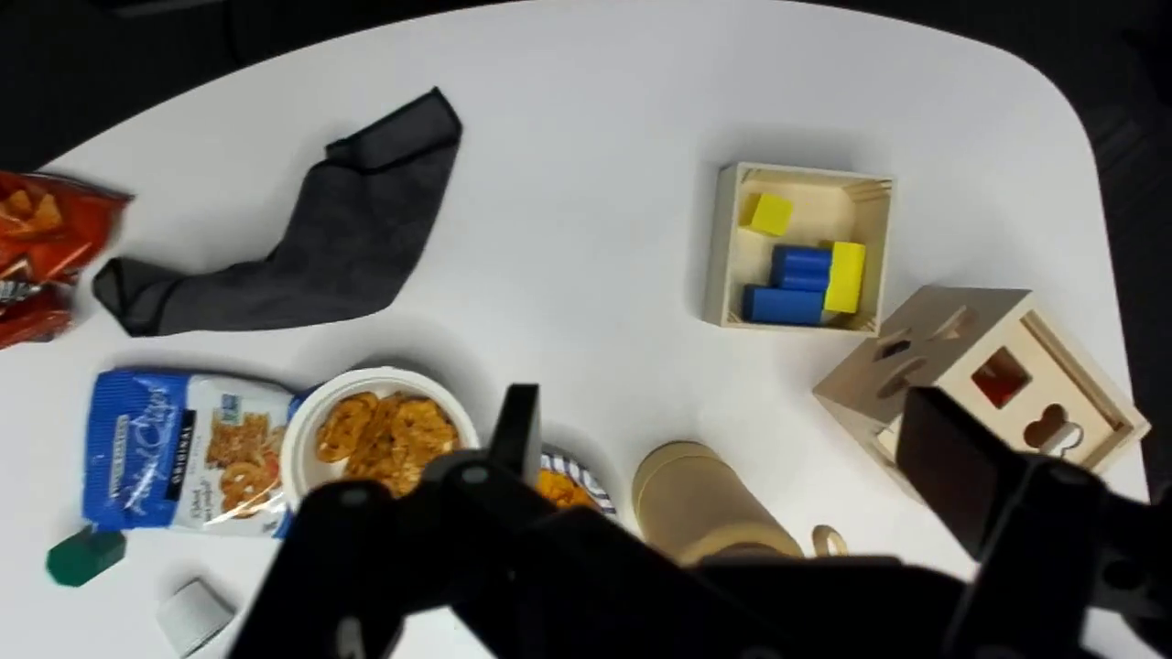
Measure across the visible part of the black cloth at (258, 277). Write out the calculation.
Real size: about 26.1 cm
Edge pixels: (148, 336), (450, 176)
Size in the image = sqrt((450 - 148)^2 + (336 - 176)^2) = 342 px
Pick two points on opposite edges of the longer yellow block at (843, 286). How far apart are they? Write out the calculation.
Real size: about 6.0 cm
Edge pixels: (840, 314), (849, 243)
Size in the image = sqrt((849 - 840)^2 + (314 - 243)^2) = 72 px
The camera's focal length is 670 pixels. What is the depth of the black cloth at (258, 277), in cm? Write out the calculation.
Distance = focal length * real size / size in the image = 670 * 26.1 / 342 = 51.1 cm
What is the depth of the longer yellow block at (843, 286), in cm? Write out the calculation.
Distance = focal length * real size / size in the image = 670 * 6.0 / 72 = 55.8 cm
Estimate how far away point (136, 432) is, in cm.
56.1
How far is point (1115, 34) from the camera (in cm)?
139.3
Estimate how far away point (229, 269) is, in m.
0.52
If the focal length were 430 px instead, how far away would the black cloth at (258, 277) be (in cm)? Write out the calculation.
Distance = focal length * real size / size in the image = 430 * 26.1 / 342 = 32.8 cm
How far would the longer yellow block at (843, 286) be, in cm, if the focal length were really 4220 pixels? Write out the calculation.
Distance = focal length * real size / size in the image = 4220 * 6.0 / 72 = 351.7 cm
